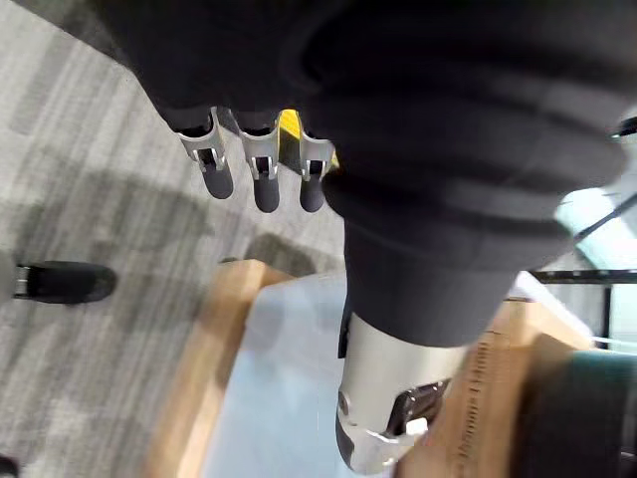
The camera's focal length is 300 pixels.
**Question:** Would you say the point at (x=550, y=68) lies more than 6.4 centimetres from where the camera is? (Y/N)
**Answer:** N.

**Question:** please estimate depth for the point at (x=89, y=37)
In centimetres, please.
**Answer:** Approx. 52.0 centimetres.

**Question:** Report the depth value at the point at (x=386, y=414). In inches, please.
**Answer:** Approx. 4.0 inches.

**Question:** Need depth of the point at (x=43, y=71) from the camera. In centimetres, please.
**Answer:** Approx. 48.1 centimetres.

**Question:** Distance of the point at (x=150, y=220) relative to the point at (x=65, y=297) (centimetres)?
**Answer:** Approx. 17.6 centimetres.

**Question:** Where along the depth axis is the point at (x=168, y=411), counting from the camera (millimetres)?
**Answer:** Approx. 528 millimetres.

